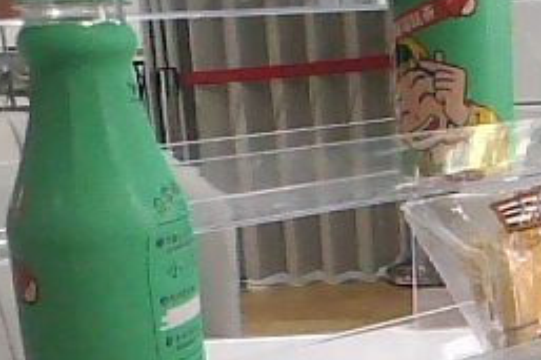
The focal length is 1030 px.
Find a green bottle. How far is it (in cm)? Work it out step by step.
Position in the image: (97, 215)
Edges: (9, 242), (188, 217)
Apparent span = √((188 − 9)² + (242 − 217)²) = 181 px
Physical span ≈ 6.2 cm
Depth = focal length × physical span / apparent span = 1030 × 6.2 / 181 = 35.3 cm
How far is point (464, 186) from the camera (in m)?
0.53
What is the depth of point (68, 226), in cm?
35.6
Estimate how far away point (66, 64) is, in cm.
35.2
